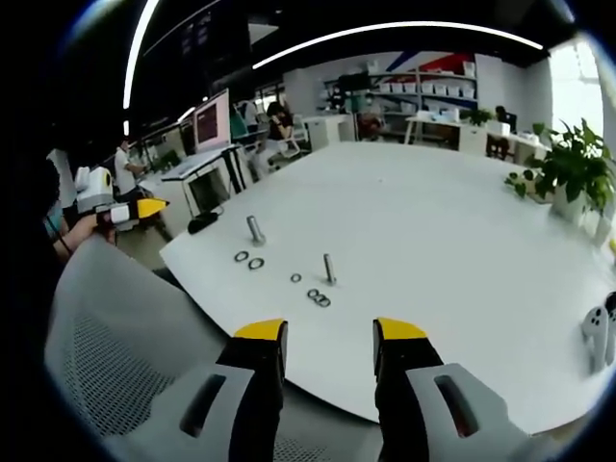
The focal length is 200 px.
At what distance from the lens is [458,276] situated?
0.28 meters

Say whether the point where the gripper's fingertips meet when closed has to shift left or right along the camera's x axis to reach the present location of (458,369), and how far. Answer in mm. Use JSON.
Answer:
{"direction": "right", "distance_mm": 36}

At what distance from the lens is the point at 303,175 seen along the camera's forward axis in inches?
30.72

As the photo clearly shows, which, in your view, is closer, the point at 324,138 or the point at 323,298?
the point at 323,298

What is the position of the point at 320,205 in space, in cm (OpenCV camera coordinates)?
(-0.1, -6.7, 55.0)

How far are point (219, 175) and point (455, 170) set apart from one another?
2355mm

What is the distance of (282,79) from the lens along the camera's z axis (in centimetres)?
501.6

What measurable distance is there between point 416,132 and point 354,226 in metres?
4.53

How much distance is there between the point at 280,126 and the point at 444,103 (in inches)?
169.65

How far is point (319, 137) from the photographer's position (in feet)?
11.63

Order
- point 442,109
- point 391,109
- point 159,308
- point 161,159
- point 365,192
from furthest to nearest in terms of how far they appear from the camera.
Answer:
1. point 391,109
2. point 442,109
3. point 161,159
4. point 365,192
5. point 159,308

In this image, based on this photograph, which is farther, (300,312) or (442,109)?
(442,109)

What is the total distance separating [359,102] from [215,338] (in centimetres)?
443.0

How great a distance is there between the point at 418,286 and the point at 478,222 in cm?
26.5

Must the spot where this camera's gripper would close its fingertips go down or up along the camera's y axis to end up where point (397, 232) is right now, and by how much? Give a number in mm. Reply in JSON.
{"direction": "up", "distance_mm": 50}

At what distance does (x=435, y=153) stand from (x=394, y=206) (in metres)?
0.62

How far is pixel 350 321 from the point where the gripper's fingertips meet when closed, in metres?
0.15

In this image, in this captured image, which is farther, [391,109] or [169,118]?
[391,109]

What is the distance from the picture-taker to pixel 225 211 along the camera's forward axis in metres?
0.63

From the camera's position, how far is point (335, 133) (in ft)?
11.85

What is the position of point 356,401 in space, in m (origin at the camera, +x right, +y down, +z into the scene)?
(0.040, 0.195, 0.167)

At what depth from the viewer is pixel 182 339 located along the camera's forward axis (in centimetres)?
20.6

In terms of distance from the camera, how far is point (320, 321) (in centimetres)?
26.8

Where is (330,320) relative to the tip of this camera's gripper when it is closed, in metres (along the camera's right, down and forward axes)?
(0.002, 0.072, 0.141)

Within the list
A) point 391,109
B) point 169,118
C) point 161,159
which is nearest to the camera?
point 161,159

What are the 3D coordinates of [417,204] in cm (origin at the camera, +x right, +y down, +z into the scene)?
(24.9, -6.6, 48.6)

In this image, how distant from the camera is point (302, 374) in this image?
0.671 ft
